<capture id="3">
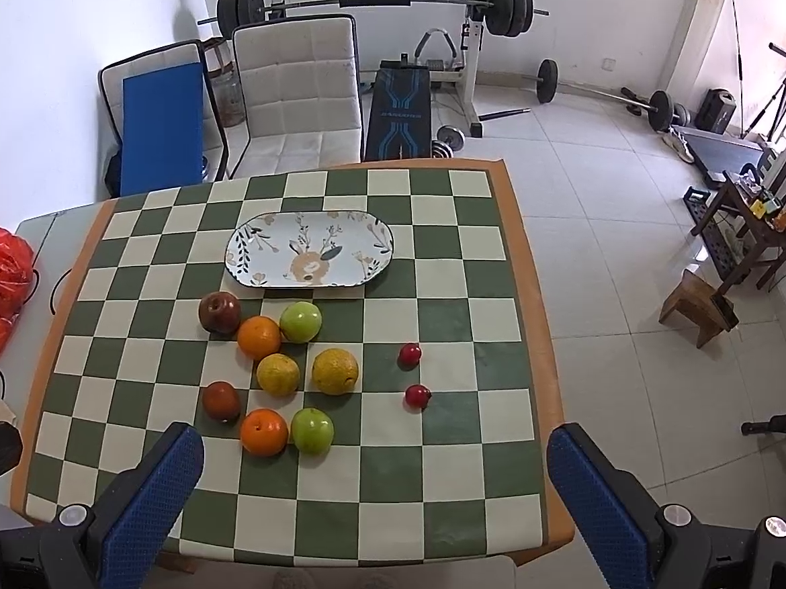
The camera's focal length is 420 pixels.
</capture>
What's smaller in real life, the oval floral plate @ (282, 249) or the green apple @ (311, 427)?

the green apple

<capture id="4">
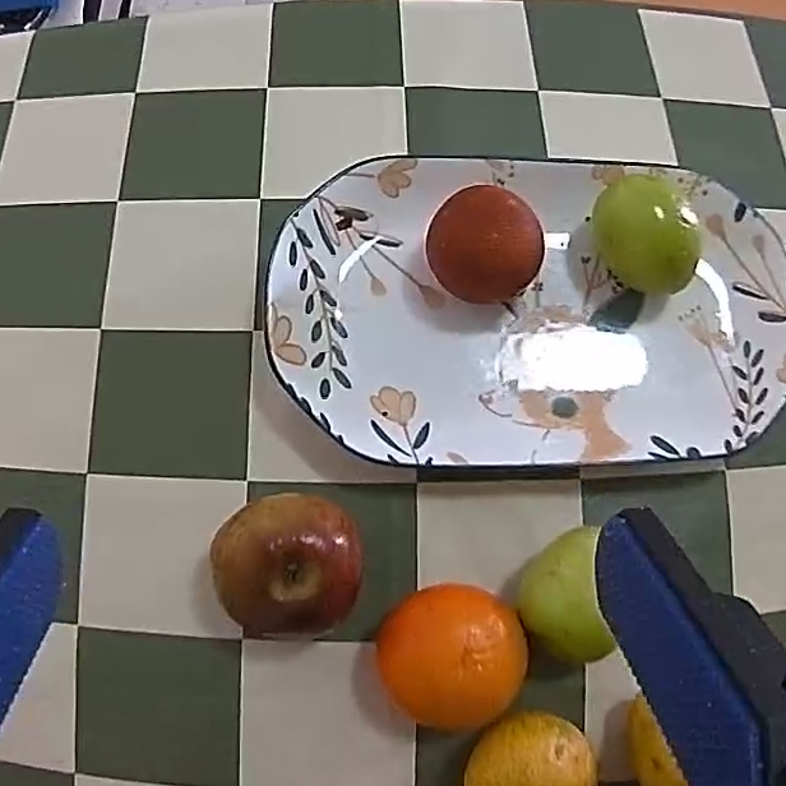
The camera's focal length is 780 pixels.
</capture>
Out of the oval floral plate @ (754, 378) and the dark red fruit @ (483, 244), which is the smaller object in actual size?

the dark red fruit

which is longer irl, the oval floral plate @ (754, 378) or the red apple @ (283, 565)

the oval floral plate

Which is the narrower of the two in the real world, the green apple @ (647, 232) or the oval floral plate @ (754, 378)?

the green apple

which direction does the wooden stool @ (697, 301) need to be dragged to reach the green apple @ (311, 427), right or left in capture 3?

left

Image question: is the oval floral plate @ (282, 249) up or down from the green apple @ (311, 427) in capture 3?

up

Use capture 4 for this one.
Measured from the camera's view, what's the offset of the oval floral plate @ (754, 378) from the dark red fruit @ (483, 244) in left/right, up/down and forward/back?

right by 14.9 centimetres / down by 6.5 centimetres / forward by 1.1 centimetres

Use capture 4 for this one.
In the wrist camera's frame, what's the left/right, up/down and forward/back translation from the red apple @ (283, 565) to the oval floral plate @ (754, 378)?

right by 23.7 centimetres / up by 6.5 centimetres / forward by 6.0 centimetres

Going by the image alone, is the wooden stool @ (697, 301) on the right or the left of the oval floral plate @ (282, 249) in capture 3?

right

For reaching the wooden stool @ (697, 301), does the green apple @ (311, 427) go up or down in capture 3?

up

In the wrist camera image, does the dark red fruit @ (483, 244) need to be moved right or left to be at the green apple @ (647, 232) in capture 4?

right

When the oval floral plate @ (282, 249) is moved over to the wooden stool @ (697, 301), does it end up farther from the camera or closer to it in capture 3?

farther

